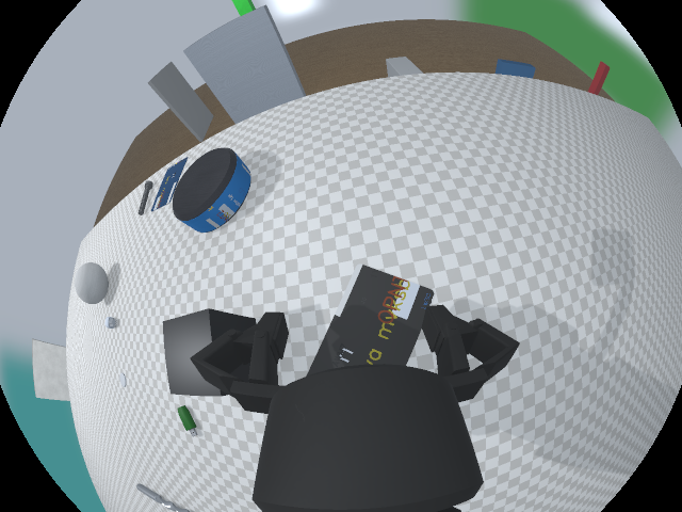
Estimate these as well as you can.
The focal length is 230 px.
The segment joining the can @ x=211, y=190 and the coin @ x=123, y=380 has a length of 0.277 m.
Comparing the cube @ x=190, y=341 with the surface at x=535, y=214, the object at greater depth is the surface at x=535, y=214.
The camera is separated from the surface at x=249, y=99 by 1.367 m.
Between the coin @ x=123, y=380 and the plug @ x=187, y=420, the one that comes first in depth is the plug.
The card @ x=374, y=321 sits 0.135 m from the camera.
For the bolt @ x=145, y=196 versus the can @ x=211, y=190, closer to the camera is the can.
The camera depth at the surface at x=268, y=144 is 0.220 m.
From the viewpoint of this photo, the surface at x=386, y=92 is 0.213 m away.
